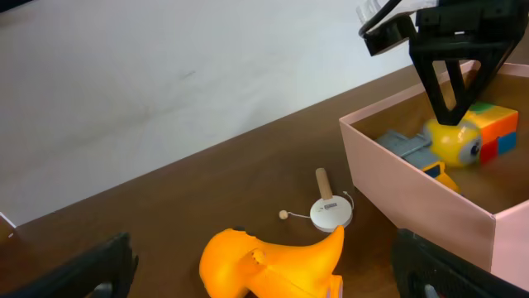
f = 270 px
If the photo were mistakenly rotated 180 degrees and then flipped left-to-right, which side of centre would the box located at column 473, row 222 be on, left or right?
right
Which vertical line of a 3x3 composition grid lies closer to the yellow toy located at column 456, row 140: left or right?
right
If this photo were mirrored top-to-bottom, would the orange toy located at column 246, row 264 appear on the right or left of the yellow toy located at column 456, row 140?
left
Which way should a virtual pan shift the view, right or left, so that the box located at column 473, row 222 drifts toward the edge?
left
